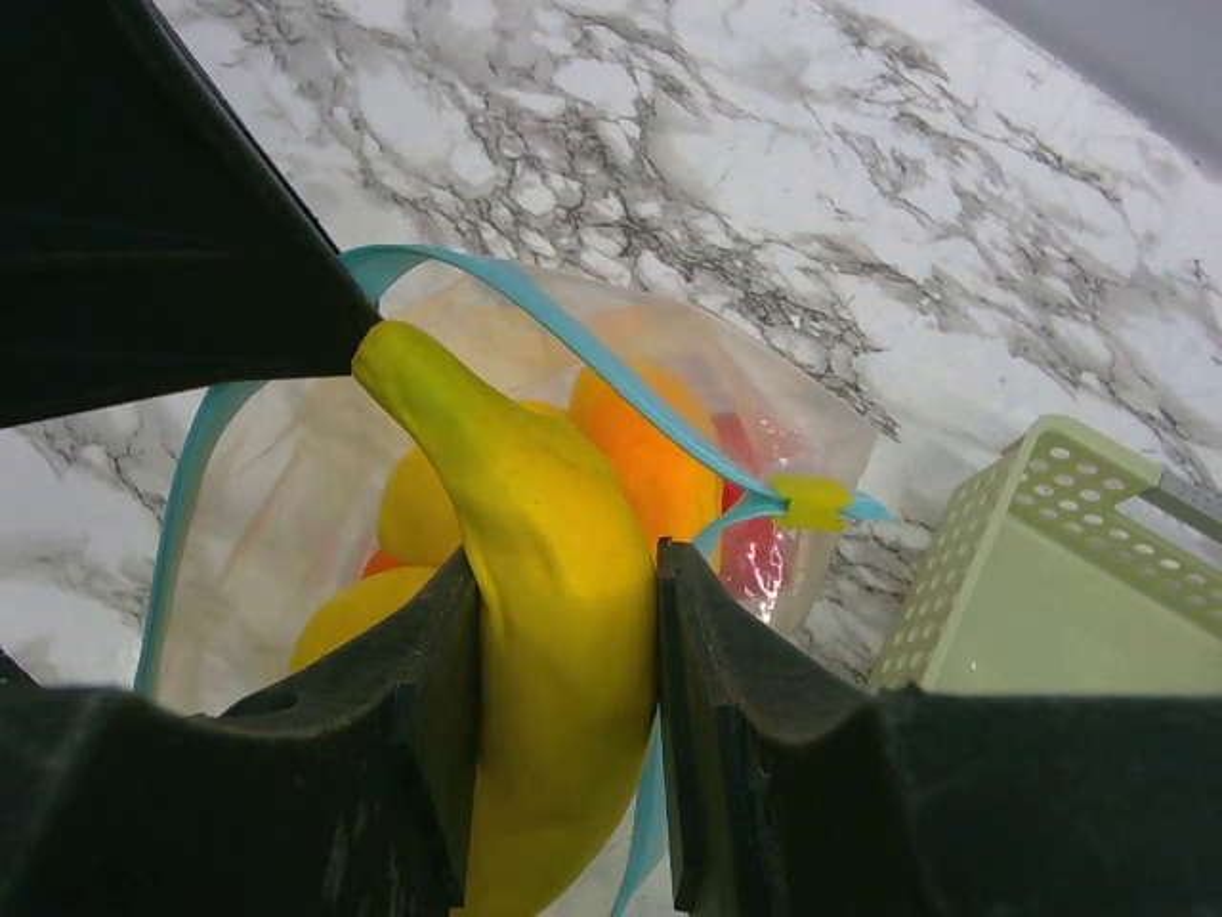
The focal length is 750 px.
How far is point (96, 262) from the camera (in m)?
0.104
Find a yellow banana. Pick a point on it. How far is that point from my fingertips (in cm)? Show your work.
Where the fingertips would meet: at (587, 562), depth ≈ 14.9 cm
Yellow banana: at (554, 539), depth ≈ 11.5 cm
Forward = object depth - fingertip depth = 11.5 - 14.9 = -3.4 cm
Right of the fingertips ≈ -0.4 cm
Down from the fingertips ≈ -0.8 cm
Distance = √(forward² + right² + down²) = √((-3.4)² + (-0.4)² + (-0.8)²) = 3.5 cm
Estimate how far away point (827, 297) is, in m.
0.454
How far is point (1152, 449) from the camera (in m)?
0.447
